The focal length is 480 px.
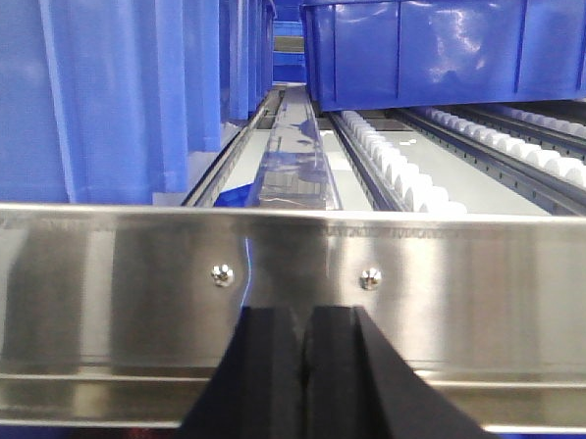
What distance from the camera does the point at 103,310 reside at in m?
0.20

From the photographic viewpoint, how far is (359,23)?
2.497ft

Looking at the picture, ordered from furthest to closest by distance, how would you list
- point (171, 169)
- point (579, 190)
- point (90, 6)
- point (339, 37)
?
point (339, 37) → point (579, 190) → point (171, 169) → point (90, 6)

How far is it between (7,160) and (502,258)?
0.21 meters

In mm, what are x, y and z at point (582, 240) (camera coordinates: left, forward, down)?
(-116, 194, 8)

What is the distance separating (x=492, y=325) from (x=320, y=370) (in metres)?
0.14

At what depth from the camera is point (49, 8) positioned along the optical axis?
0.602 feet

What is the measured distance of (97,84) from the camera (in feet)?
0.67

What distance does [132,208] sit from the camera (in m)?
0.19

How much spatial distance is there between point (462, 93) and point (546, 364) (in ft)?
2.29

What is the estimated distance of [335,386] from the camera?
0.09 m

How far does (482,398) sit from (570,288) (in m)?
0.06

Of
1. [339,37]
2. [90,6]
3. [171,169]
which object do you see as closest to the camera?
[90,6]

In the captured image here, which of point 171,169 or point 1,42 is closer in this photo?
point 1,42

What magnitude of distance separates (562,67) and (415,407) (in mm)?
832

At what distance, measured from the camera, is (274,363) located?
0.285 feet

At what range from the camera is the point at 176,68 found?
22.9cm

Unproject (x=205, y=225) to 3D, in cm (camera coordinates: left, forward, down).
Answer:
(3.5, 19.3, 0.3)

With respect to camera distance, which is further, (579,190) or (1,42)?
(579,190)

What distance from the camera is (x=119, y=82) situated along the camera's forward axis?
0.21 m

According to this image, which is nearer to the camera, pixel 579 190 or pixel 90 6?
pixel 90 6

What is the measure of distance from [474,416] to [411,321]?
44 mm

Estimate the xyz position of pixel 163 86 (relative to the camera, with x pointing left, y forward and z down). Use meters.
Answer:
(0.059, 0.223, -0.061)
